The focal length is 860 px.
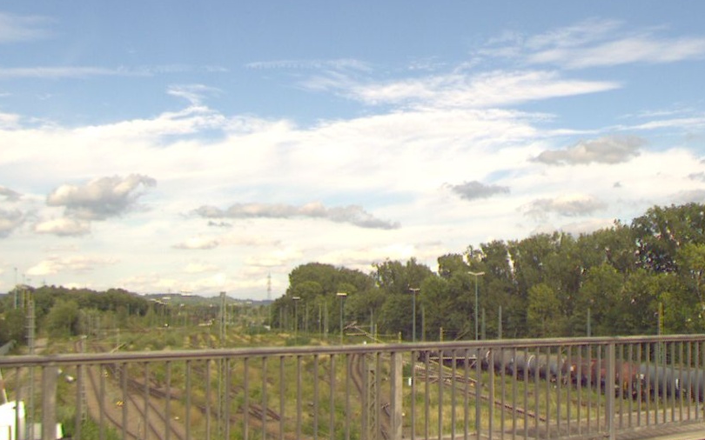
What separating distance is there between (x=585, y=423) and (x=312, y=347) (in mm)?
4510

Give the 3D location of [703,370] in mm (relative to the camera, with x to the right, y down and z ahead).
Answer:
(3599, 1469, 8500)

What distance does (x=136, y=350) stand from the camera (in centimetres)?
519

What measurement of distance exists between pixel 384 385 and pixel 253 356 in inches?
44.7

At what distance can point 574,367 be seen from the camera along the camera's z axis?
7426 mm

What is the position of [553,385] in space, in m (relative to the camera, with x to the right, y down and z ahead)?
(1.74, 1.37, 7.26)

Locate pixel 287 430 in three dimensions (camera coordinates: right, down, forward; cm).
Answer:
(-533, 1705, 7216)

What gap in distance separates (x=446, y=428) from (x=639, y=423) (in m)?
61.2

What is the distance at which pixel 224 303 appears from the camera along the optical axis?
216 feet

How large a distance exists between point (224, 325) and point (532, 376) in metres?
60.0

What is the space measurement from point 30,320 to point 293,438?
1359 inches

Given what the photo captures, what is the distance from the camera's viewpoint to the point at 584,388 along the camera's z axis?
7.44 meters

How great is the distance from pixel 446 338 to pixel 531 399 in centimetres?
111

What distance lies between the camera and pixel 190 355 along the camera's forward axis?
5.42 metres

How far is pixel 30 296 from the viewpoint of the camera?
37.1 metres

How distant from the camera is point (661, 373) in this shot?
8.09 meters

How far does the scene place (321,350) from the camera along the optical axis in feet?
19.4

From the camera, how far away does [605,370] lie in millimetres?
7730
